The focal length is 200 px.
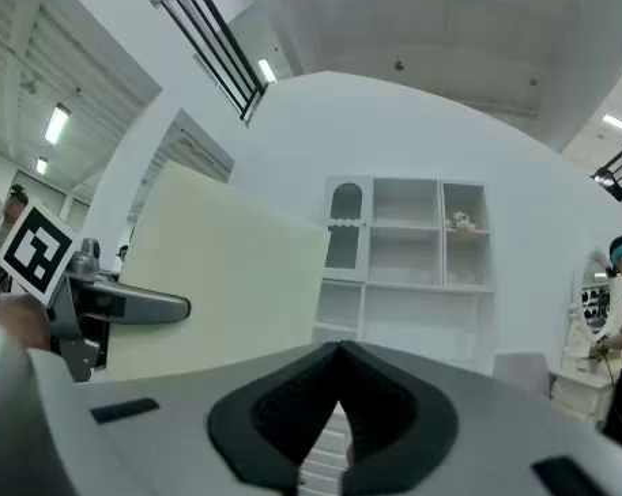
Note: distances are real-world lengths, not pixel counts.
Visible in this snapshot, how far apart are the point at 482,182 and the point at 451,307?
0.789 meters

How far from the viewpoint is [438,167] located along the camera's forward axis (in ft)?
4.241

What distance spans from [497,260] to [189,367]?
1.544m

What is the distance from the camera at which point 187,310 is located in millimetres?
194

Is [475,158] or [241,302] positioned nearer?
[241,302]

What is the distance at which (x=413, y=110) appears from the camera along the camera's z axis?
1.517m

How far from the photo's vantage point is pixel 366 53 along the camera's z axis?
3086mm

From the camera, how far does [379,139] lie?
1.534 m

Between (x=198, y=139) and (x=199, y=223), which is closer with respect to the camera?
(x=199, y=223)

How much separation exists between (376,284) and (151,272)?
1.024m

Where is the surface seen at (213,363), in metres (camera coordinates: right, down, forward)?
(-0.109, 0.125, 0.202)

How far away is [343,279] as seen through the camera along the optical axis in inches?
42.47

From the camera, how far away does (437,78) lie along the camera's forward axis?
9.767 feet

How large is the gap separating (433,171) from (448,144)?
325mm

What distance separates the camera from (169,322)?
18.1cm

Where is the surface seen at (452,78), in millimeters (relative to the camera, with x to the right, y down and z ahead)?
(2761, -3497, 2838)

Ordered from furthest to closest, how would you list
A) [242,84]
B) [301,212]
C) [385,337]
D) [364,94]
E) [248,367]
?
1. [242,84]
2. [364,94]
3. [301,212]
4. [385,337]
5. [248,367]

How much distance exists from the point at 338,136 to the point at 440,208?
44.78 inches

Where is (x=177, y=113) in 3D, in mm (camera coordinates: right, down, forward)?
(-1146, -1106, 1413)

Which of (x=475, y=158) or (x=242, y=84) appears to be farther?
(x=242, y=84)

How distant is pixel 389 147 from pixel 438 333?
4.648 feet

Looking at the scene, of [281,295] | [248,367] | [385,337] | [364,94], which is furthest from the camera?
[364,94]

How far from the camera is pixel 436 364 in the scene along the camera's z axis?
0.072m
